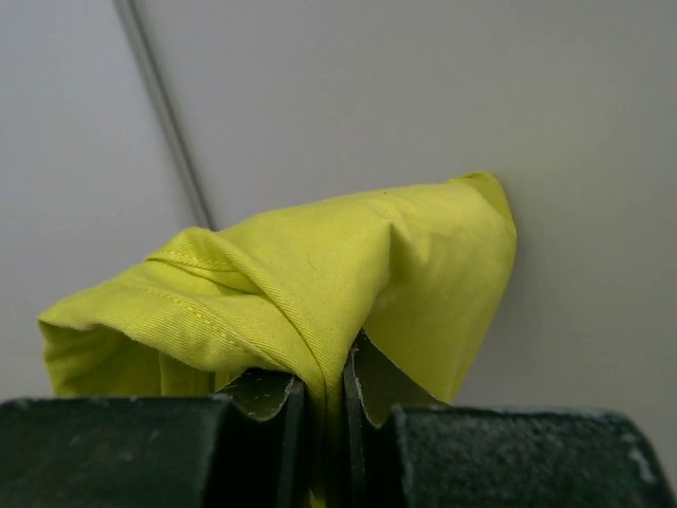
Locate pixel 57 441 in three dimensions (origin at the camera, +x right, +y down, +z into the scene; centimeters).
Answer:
(-2.2, 1.4, 3.2)

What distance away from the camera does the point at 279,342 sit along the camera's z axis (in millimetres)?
90

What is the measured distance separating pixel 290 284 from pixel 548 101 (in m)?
0.311

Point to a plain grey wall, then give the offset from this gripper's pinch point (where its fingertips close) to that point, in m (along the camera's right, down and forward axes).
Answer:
[422, 95], offset (0.084, -0.174, 0.243)

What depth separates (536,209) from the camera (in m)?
0.363

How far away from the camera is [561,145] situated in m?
0.328

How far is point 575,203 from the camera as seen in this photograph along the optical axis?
339mm

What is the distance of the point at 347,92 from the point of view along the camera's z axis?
452 mm

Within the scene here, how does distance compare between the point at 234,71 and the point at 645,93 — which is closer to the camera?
the point at 645,93

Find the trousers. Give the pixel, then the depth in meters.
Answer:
(317, 276), 0.109 meters

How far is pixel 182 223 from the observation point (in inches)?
32.67

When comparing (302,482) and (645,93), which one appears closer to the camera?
(302,482)

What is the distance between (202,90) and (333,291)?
63.5 centimetres

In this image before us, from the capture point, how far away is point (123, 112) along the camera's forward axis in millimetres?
706

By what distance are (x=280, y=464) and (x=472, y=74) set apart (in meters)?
0.372

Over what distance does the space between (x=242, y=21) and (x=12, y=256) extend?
1.711 feet

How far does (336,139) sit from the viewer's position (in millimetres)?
492

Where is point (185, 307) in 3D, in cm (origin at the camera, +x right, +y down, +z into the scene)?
(-3.3, 1.1, 8.9)

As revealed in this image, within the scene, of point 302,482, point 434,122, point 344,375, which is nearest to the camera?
point 302,482
